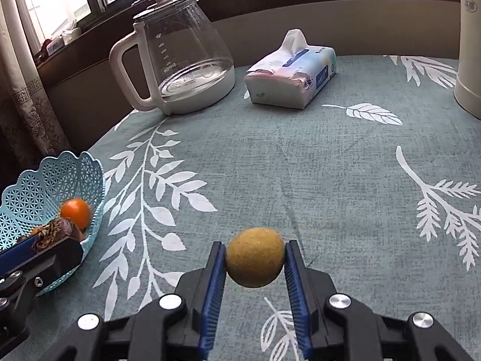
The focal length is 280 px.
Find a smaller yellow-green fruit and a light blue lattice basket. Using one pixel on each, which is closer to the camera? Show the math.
Smaller yellow-green fruit: at (256, 254), depth ~ 10.8 cm
Light blue lattice basket: at (32, 201), depth ~ 29.8 cm
Comparison: 10.8 < 29.8
Answer: smaller yellow-green fruit
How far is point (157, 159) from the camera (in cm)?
35.1
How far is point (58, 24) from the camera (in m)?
0.76
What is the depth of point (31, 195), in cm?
30.0
